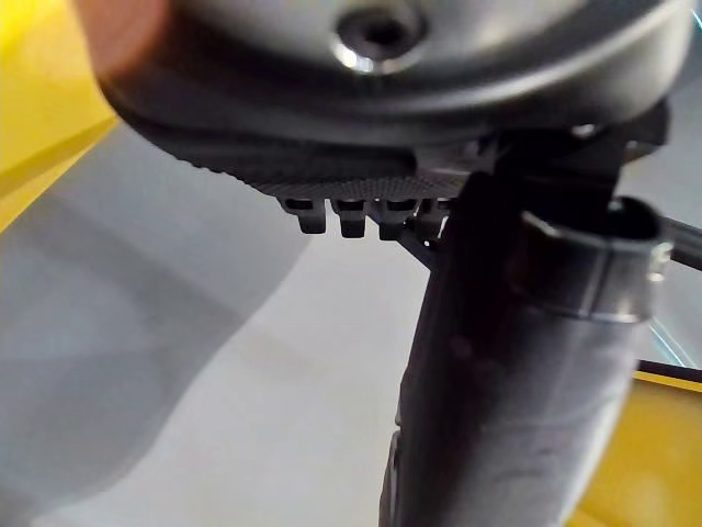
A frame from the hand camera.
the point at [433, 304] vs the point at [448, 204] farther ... the point at [448, 204]
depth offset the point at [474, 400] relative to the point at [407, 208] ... -1.9 in
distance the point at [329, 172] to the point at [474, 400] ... 1.8 in
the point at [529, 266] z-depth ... 1.8 in
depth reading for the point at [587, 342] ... 1.8 in
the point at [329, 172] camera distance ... 2.3 in
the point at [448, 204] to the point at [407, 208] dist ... 0.6 in
